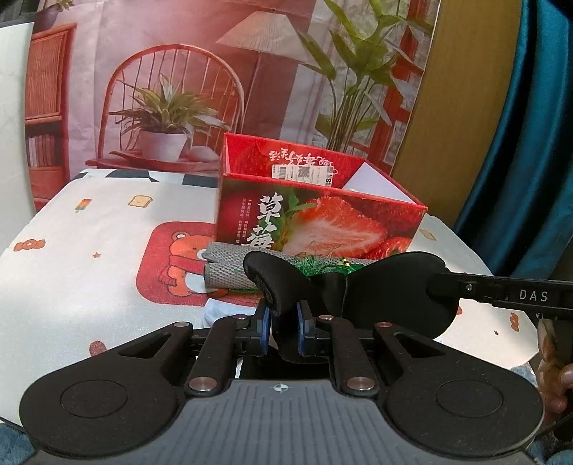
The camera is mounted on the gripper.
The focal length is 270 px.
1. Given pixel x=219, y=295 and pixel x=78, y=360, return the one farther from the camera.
Pixel x=219, y=295
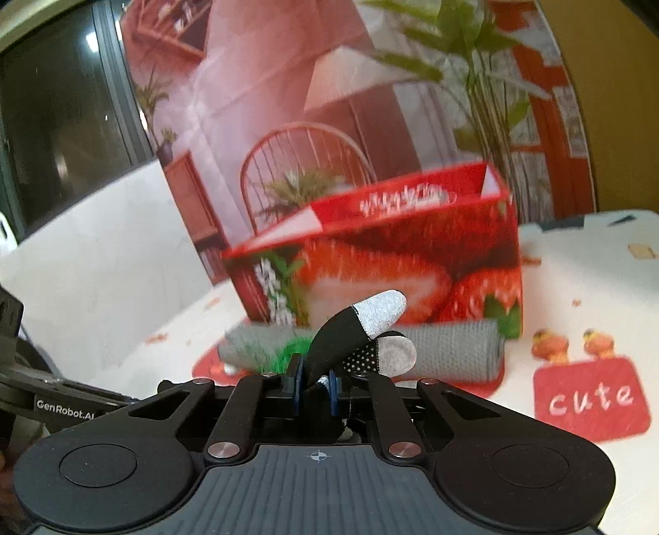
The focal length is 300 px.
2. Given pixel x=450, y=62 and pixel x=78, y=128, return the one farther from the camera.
Pixel x=78, y=128
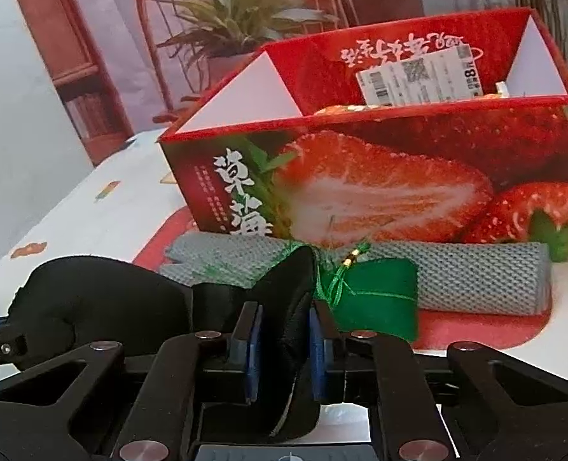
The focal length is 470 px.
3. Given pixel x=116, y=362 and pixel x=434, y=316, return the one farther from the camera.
Pixel x=434, y=316
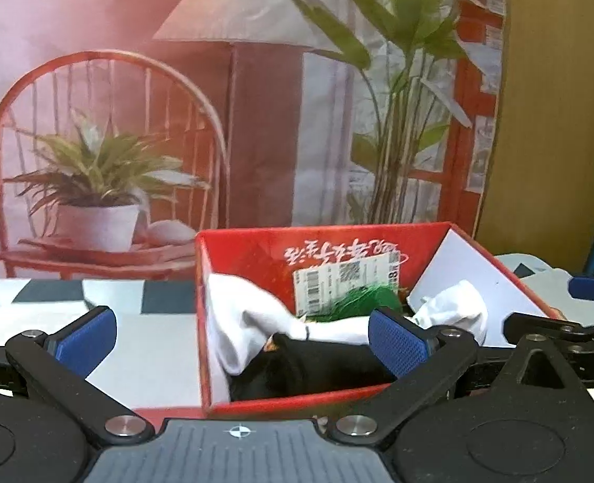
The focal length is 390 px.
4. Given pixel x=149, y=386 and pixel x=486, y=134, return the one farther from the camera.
Pixel x=486, y=134
